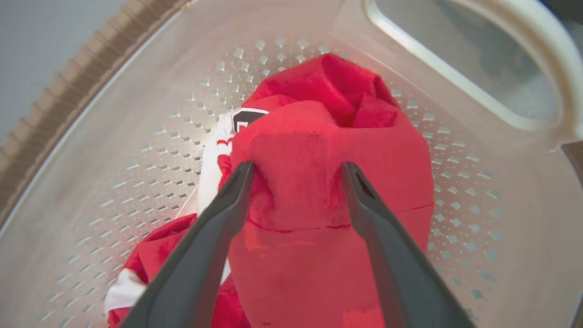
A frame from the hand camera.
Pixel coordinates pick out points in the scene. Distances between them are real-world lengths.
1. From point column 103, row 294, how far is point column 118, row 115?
13.6 cm.
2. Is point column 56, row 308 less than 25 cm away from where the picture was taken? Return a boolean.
True
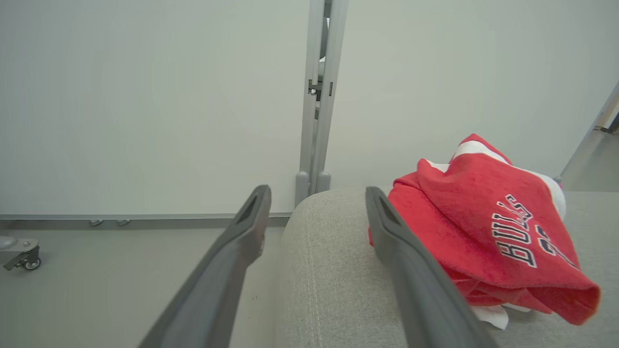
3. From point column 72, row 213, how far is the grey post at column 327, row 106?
80.6 cm.
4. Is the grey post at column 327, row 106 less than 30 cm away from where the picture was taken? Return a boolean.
False
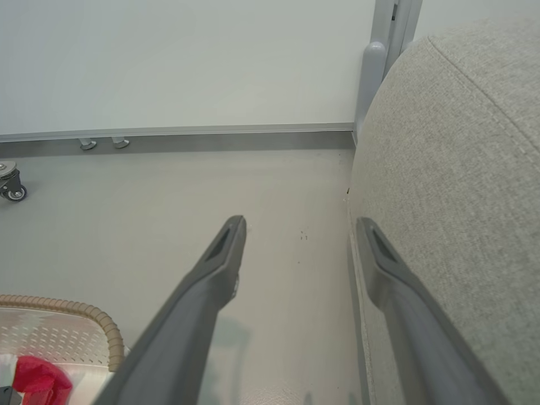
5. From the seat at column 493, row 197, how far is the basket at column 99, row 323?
30.7 cm.
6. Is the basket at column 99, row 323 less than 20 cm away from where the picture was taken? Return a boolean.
False
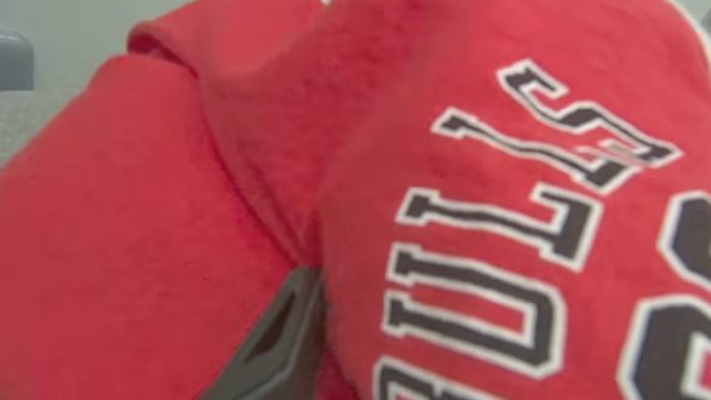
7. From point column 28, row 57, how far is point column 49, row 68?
2.4 cm.
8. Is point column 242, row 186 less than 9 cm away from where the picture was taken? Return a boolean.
False
